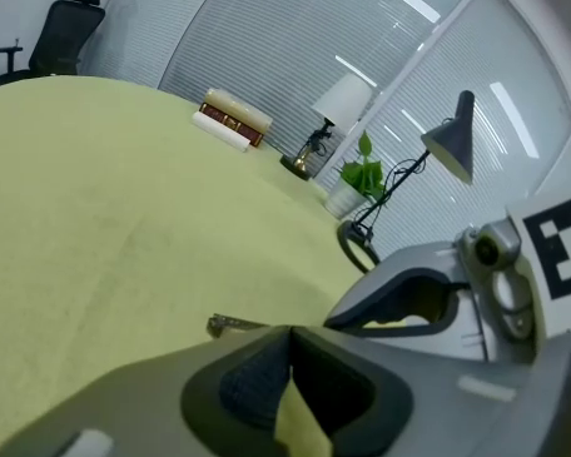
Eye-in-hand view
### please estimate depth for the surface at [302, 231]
13.2 in

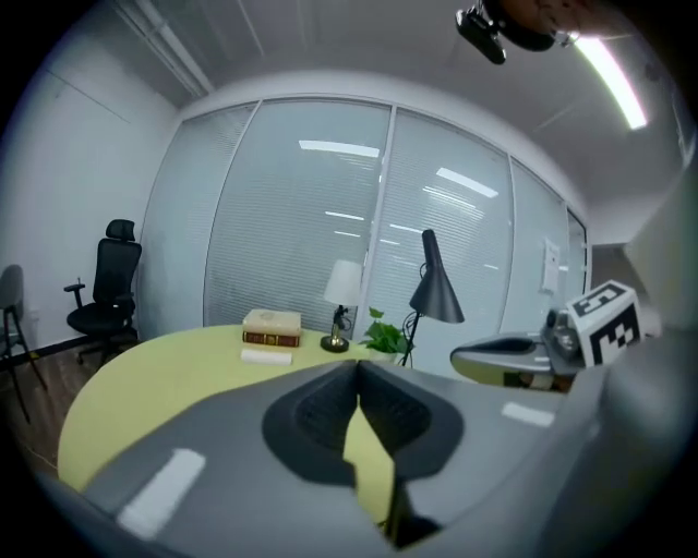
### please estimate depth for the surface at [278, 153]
36.1 in

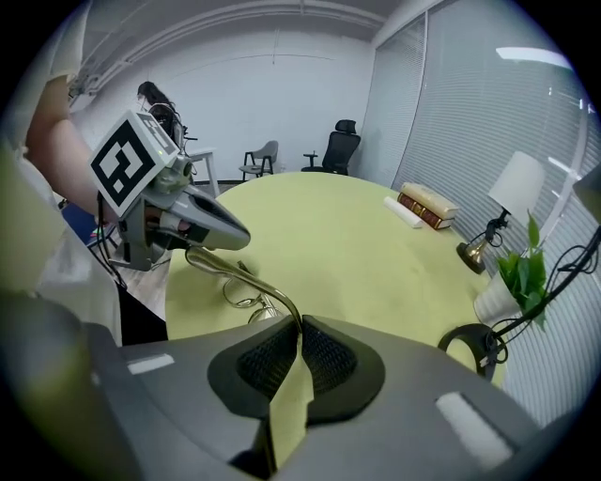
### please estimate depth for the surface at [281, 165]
85.3 in

